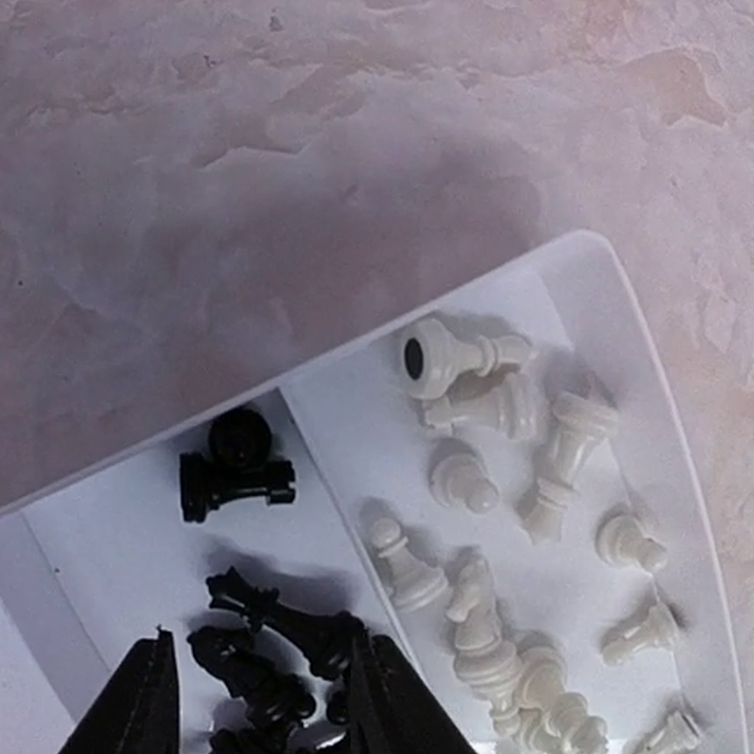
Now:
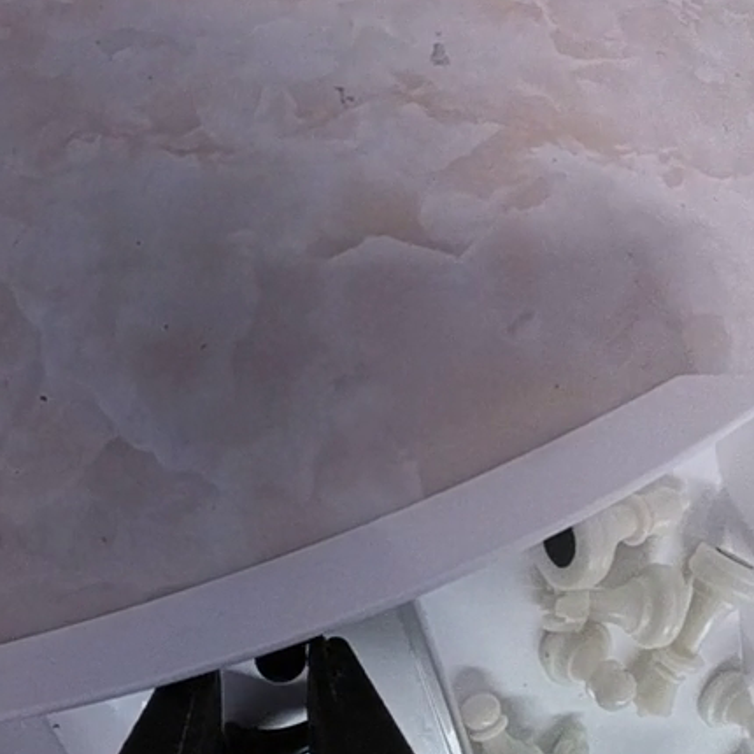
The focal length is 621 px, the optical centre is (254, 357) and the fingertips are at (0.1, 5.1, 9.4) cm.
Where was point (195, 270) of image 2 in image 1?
[116, 185]
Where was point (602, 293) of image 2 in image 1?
[414, 168]
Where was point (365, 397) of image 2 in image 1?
[239, 254]
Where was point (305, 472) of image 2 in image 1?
[201, 311]
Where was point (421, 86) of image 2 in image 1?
[263, 47]
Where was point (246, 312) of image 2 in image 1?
[151, 208]
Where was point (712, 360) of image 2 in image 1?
[525, 210]
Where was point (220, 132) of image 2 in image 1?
[128, 95]
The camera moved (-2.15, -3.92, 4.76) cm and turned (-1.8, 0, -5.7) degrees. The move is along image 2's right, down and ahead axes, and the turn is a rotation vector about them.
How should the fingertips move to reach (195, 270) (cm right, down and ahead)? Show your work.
Same point in image 1: (116, 185)
Lens distortion: too large to triangulate
Depth by eye ≈ 11.3 cm
Right of the camera = (x − centre x) × depth ÷ focal length = (195 − 254) × 11.3 ÷ 621 = -1.1 cm
Down from the camera = (y − centre y) × depth ÷ focal length = (270 − 357) × 11.3 ÷ 621 = -1.6 cm
Offset = (right, down, depth) − fingertips = (-1.1, -1.6, 11.3) − (0.1, 5.1, 9.4) = (-1.2, -6.7, 1.9) cm
Between the fingers? no
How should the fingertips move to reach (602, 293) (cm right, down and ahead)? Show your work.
Same point in image 1: (414, 168)
Lens distortion: too large to triangulate
Depth by eye ≈ 11.1 cm
Right of the camera ≈ 7.0 cm
Down from the camera ≈ -1.3 cm
Offset = (right, down, depth) − fingertips = (7.0, -1.3, 11.1) − (0.1, 5.1, 9.4) = (6.9, -6.4, 1.7) cm
Between the fingers? no
